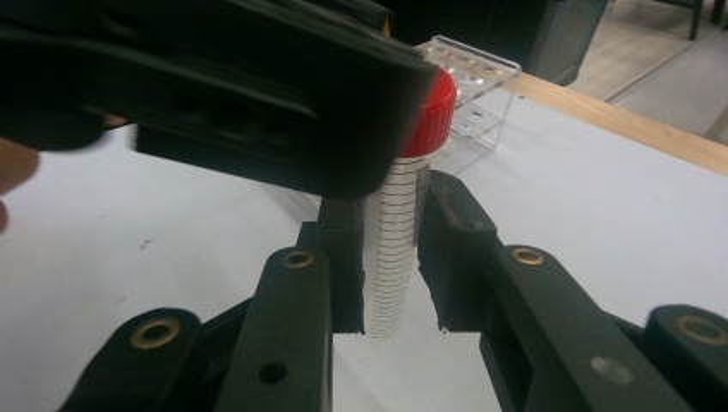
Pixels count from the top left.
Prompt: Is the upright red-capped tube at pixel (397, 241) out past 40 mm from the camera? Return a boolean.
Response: true

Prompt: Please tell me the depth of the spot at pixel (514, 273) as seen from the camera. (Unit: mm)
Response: 68 mm

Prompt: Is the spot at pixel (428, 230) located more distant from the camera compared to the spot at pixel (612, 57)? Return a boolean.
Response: false

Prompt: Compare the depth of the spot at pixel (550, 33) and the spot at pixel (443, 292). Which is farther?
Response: the spot at pixel (550, 33)

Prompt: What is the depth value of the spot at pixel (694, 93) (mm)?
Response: 1900 mm

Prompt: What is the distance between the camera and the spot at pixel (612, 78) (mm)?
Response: 2010 mm

